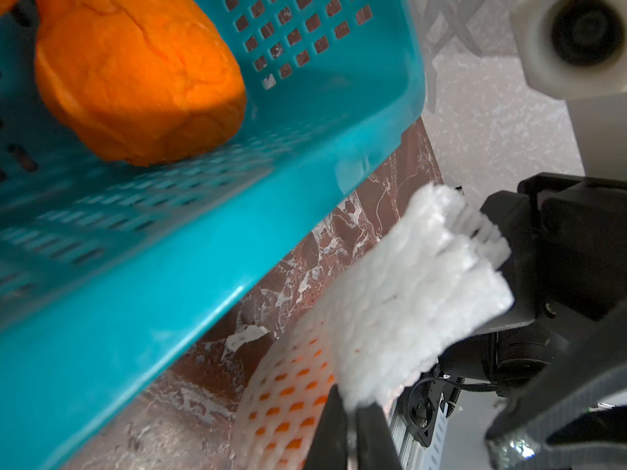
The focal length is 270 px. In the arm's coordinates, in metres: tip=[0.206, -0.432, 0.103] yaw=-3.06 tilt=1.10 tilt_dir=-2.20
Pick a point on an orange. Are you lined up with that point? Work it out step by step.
Orange: pixel (139, 78)
Spot straight below the gripper: (223, 372)
Gap right in the image ≈ -0.070 m
Gap up in the image ≈ 0.091 m
Image right, in the arm's axes = (cos(yaw), sin(yaw)) = (cos(-3.06), sin(-3.06)) = (-0.997, -0.082)
Image up, in the arm's axes = (-sin(yaw), cos(yaw)) = (0.082, -0.997)
Move = gap right * image right + gap up * image up = -0.070 * (-0.997, -0.082) + 0.091 * (0.082, -0.997) = (0.077, -0.085) m
New position = tip + move = (0.206, -0.432) + (0.077, -0.085) = (0.283, -0.517) m
Length of the move = sqrt(0.077^2 + (-0.085)^2) = 0.115 m
Lined up (within 0.02 m)? 0.115 >= 0.02, so no
